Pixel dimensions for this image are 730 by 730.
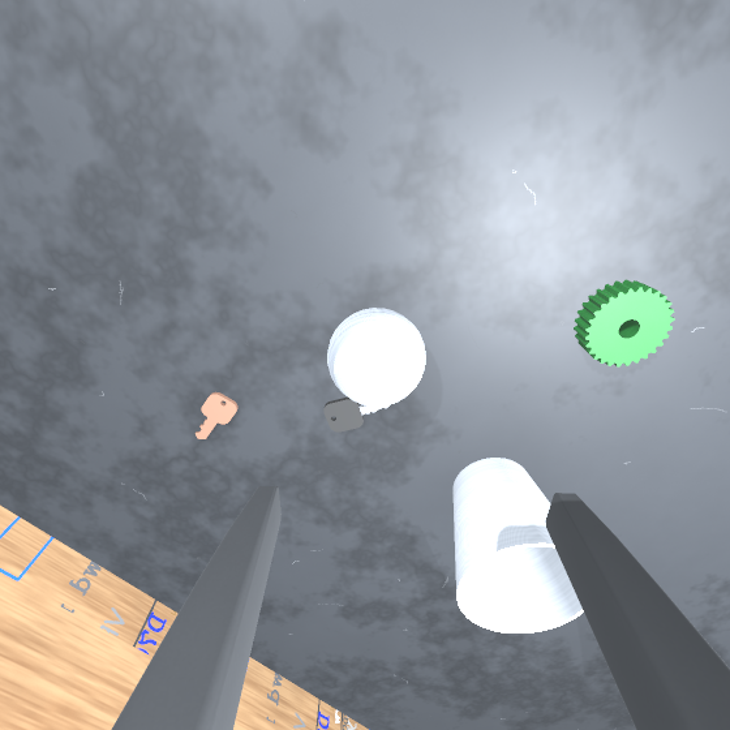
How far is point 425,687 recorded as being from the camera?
1.506ft

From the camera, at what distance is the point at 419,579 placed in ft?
1.231

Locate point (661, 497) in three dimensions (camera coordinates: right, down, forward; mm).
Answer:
(232, 103, 326)

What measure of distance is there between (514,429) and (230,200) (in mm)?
237

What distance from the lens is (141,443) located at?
309mm

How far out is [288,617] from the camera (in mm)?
404

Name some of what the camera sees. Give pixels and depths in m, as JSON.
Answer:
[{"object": "cup", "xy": [512, 578], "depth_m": 0.291}, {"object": "gear", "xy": [634, 333], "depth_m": 0.248}, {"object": "ball", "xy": [376, 357], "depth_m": 0.213}, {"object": "key", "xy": [347, 413], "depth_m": 0.290}]

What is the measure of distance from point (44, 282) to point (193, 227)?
0.335 ft

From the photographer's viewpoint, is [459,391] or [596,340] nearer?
[596,340]

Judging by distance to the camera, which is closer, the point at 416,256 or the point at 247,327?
the point at 416,256

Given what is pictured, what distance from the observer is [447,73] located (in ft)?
0.663

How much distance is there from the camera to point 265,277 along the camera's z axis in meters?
0.250

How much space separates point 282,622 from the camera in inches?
16.06

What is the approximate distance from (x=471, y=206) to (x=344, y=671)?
47.7 cm

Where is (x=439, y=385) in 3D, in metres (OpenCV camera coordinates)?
(0.051, 0.014, 0.282)

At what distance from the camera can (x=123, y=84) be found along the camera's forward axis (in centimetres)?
20.6

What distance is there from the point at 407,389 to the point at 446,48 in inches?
6.54

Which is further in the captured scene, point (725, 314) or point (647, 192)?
point (725, 314)
